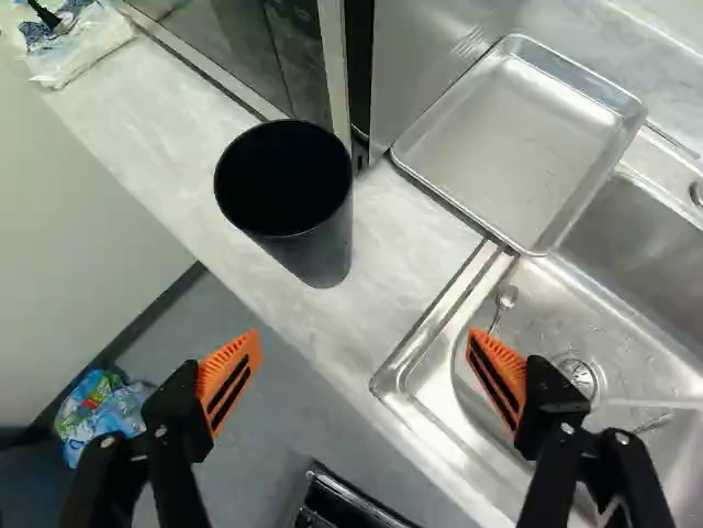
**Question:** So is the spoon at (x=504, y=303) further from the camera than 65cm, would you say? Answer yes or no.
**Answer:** No

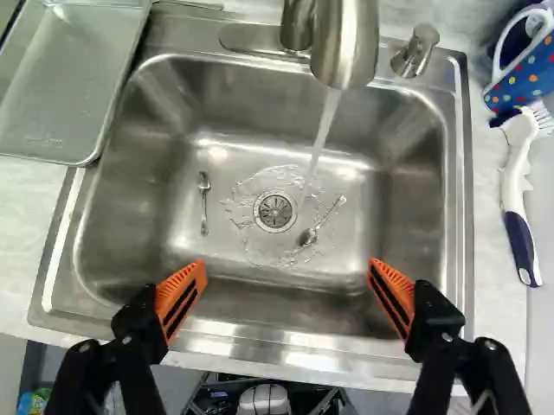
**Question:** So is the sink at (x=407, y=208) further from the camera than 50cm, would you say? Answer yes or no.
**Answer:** No

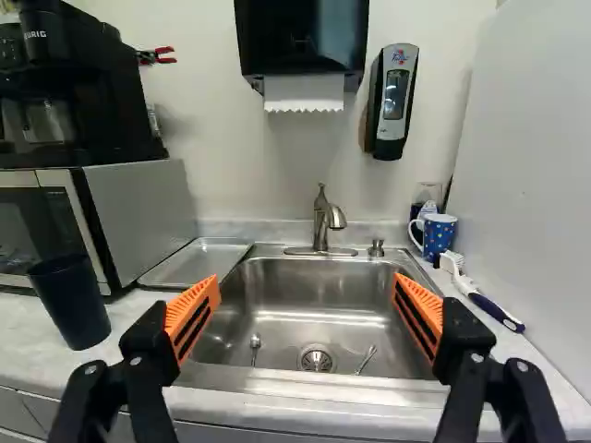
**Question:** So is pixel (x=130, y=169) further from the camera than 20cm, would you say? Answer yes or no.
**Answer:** Yes

